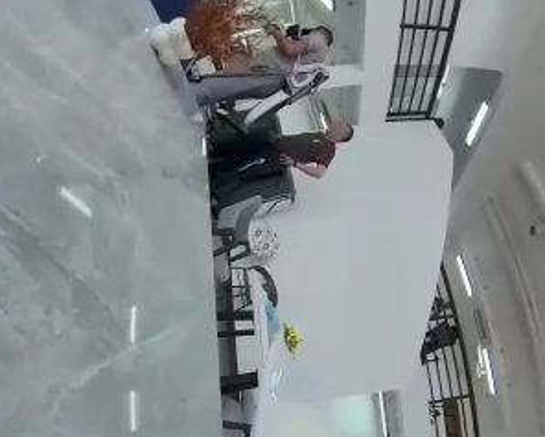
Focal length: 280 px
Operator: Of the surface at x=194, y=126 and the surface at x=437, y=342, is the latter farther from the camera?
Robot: yes
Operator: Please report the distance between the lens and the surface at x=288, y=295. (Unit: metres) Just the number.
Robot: 3.17
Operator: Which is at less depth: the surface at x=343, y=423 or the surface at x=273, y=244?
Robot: surface at x=273, y=244
